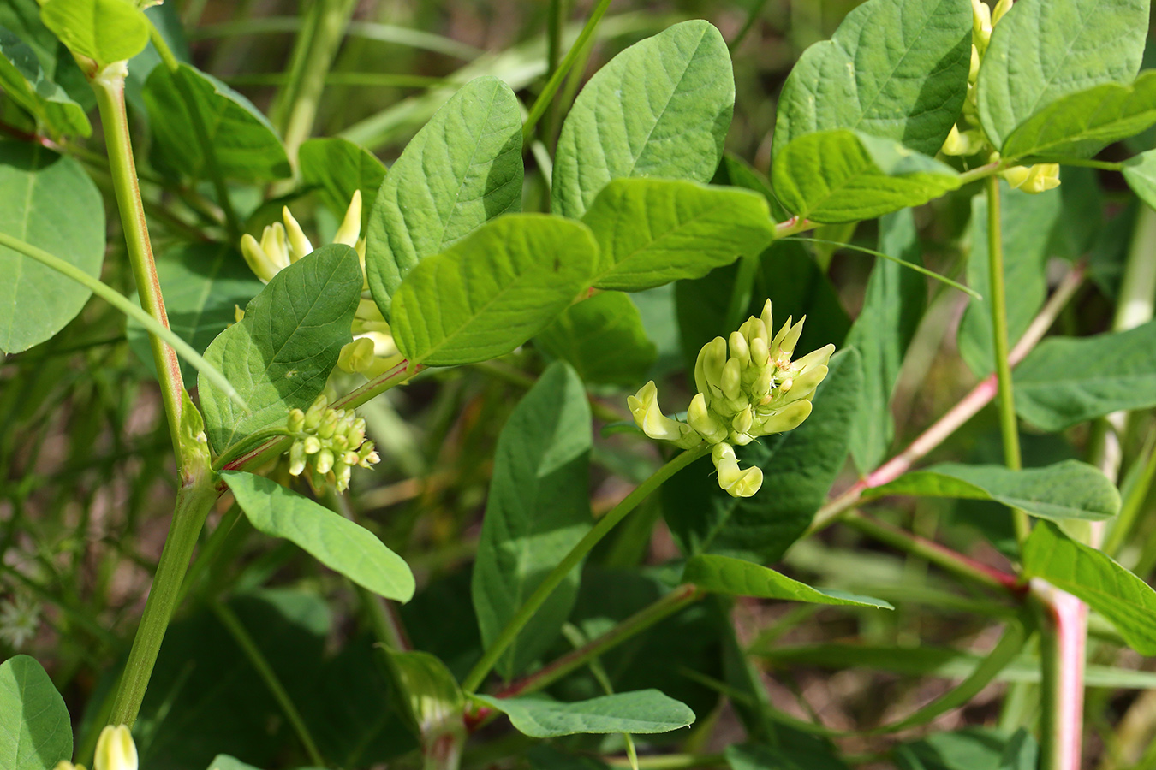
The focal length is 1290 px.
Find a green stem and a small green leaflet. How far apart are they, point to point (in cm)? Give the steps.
Green stem: at (1001, 343), depth ≈ 21.5 cm
Small green leaflet: at (1016, 488), depth ≈ 20.0 cm
Gap in the image plane ≈ 2.3 cm
Depth gap = 21.5 − 20.0 = 1.5 cm
Distance = √(gap in the image plane² + depth gap²) = √(2.3² + 1.5²) = 2.7 cm
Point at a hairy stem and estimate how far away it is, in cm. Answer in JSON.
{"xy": [572, 562], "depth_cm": 18.2}
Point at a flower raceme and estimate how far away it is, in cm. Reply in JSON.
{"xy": [740, 397], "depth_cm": 16.7}
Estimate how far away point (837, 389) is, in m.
0.203
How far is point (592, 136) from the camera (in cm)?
17.5
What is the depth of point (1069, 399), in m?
0.236
